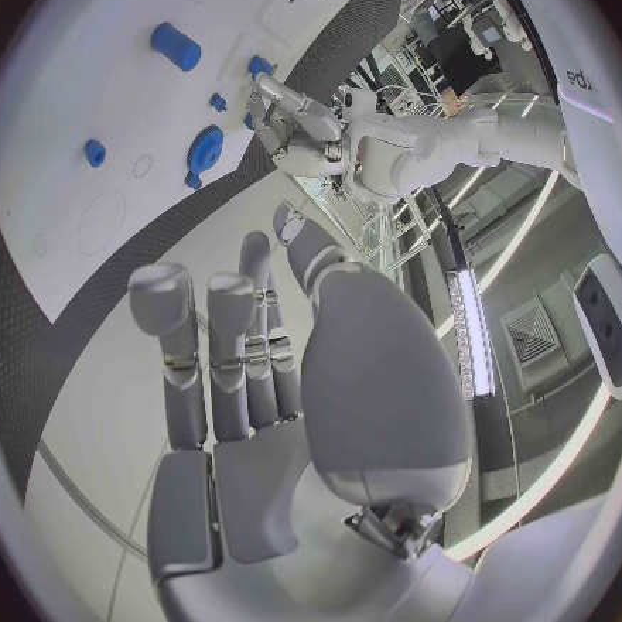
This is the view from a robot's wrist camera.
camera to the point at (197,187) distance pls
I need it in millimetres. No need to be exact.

about 241 millimeters

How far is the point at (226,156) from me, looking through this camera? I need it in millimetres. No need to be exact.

about 295 millimeters

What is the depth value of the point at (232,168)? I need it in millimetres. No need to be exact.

about 358 millimeters

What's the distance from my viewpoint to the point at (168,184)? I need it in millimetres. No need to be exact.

about 199 millimeters

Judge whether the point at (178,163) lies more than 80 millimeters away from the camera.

yep

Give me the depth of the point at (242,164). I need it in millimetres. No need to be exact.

about 398 millimeters

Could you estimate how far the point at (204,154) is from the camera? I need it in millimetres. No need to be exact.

about 205 millimeters

